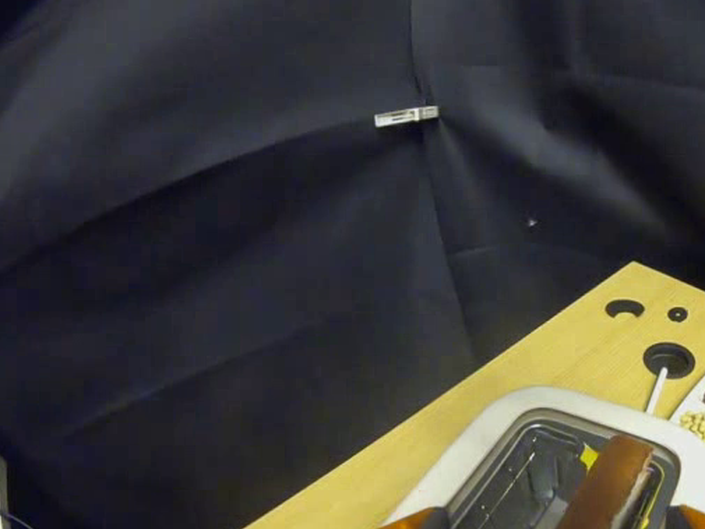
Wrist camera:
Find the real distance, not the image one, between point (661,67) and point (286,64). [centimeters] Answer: About 52.4 cm
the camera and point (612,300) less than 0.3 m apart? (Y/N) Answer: N
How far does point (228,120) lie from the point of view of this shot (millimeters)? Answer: About 639 mm
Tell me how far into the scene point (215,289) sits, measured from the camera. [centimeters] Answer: About 69.6 cm
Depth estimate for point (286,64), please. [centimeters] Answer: About 65.3 cm
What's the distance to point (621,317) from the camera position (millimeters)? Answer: About 459 mm
